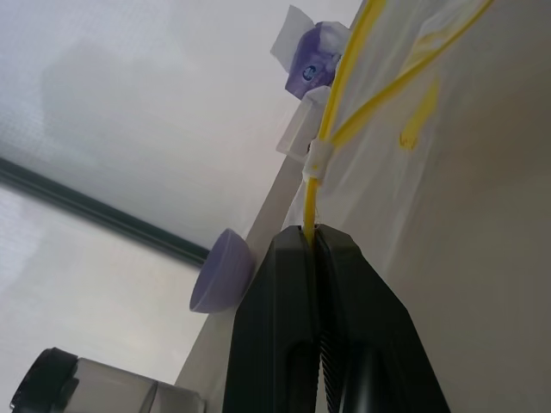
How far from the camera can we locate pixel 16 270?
785 mm

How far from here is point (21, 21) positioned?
2.240 feet

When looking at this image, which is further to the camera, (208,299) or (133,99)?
(133,99)

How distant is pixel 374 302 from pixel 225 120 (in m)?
0.818

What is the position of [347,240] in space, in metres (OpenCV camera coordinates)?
(0.017, 0.008, 0.081)

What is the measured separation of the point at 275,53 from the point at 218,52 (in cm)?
15.3

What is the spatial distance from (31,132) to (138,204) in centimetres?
27.9

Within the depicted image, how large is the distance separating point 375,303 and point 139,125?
0.832 meters

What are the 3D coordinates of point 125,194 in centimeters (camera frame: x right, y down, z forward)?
(-37.0, -3.4, 83.5)

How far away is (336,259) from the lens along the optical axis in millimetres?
74

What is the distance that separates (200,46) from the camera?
0.740 m

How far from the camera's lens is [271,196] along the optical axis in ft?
2.091

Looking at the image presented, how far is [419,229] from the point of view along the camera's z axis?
210 mm

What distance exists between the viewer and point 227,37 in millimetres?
736

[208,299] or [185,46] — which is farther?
[185,46]

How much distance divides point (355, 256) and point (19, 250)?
94.2 centimetres

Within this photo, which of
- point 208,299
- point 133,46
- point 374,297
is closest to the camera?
point 374,297

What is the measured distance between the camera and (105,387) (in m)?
0.406

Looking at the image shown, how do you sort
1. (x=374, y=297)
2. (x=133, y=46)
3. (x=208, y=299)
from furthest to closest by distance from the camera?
(x=133, y=46) > (x=208, y=299) > (x=374, y=297)

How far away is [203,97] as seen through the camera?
79.6cm

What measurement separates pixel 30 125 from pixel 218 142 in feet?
1.376

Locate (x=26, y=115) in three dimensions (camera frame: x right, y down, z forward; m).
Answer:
(-0.556, -0.206, 0.750)
